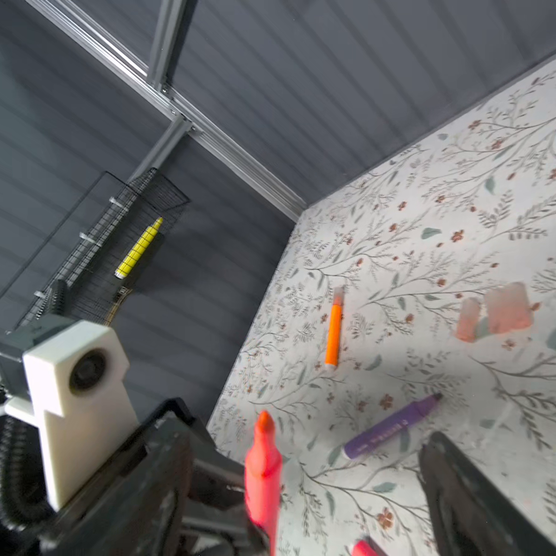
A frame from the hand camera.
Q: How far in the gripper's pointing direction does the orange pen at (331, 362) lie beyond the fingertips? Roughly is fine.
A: 10 in.
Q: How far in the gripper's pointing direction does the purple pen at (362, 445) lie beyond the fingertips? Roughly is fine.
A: 6 in.
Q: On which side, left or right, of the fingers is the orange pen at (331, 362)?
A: Right.
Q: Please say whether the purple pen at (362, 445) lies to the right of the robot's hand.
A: Yes.
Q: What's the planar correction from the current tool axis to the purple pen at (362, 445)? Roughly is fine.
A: 2 in to the right, 8 in down.
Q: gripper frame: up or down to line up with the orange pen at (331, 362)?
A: Down.
